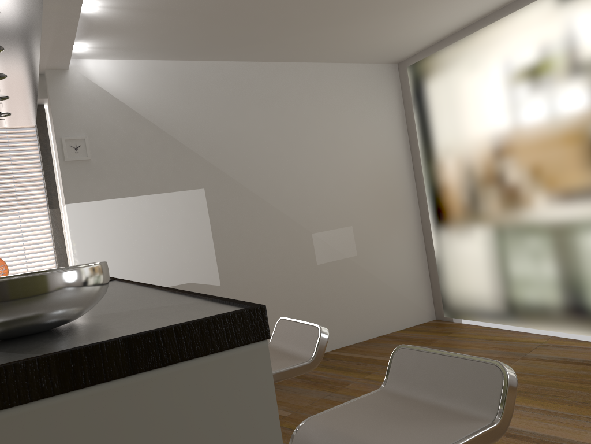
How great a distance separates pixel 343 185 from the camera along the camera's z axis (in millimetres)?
5031

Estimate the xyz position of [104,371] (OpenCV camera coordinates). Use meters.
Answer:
(-0.26, 0.20, 0.69)

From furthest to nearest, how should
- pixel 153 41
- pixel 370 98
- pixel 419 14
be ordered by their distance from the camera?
pixel 370 98, pixel 419 14, pixel 153 41

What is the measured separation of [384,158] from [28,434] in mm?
4891

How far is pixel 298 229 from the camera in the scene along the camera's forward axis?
15.6 feet

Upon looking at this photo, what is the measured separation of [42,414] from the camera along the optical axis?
2.15 feet

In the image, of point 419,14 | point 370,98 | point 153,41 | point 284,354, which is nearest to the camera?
point 284,354

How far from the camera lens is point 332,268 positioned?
4.90m

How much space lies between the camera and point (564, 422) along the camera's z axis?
8.85 ft

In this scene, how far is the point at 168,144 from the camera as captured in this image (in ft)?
13.9

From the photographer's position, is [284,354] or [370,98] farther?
[370,98]

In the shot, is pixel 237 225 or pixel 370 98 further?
pixel 370 98

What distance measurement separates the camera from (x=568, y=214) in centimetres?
396

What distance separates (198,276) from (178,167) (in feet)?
3.02

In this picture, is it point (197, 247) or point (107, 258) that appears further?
point (197, 247)

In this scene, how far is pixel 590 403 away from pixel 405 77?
360cm

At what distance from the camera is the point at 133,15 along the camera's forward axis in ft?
11.1

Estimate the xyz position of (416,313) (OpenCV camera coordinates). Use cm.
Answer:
(126, 95, 534)

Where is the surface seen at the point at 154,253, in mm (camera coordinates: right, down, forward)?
(-1141, 254, 4139)

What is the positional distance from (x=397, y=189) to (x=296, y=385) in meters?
2.36

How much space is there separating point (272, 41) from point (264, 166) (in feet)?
3.52

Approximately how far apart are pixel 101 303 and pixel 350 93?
4282 millimetres

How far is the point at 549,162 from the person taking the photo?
4.04 meters
